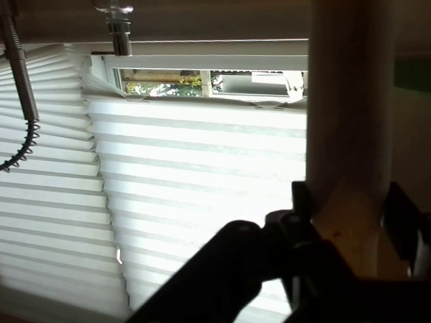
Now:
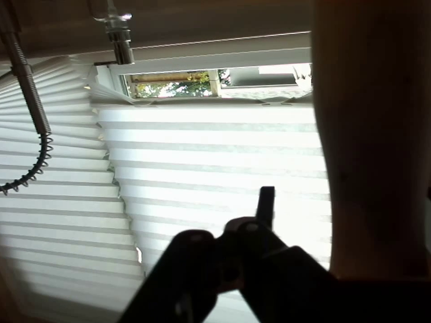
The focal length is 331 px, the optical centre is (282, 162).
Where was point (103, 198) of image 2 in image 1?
[86, 191]
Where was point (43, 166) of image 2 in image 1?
[27, 153]
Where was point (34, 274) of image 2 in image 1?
[5, 266]
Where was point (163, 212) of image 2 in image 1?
[146, 209]
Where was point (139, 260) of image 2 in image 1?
[117, 258]
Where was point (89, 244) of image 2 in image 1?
[66, 237]
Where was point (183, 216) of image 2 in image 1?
[166, 214]
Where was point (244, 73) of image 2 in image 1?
[239, 76]
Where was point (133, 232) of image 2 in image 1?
[114, 227]
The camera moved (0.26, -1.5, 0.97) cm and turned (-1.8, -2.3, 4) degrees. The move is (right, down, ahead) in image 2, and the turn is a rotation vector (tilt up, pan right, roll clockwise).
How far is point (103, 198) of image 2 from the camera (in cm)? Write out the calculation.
Match in image 1: (86, 191)
Lens distortion: small
Without the rotation = (86, 191) rotated by (1.8, 2.3, -4) degrees = (106, 193)
Disparity in y = 193 - 198 = -5 px, too small to triangulate
Depth ≈ 97.8 cm
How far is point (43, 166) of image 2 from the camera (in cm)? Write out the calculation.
Match in image 1: (27, 153)
Lens distortion: small
Without the rotation = (27, 153) rotated by (1.8, 2.3, -4) degrees = (47, 160)
Disparity in y = 160 - 166 = -6 px, too small to triangulate
Depth ≈ 78.3 cm
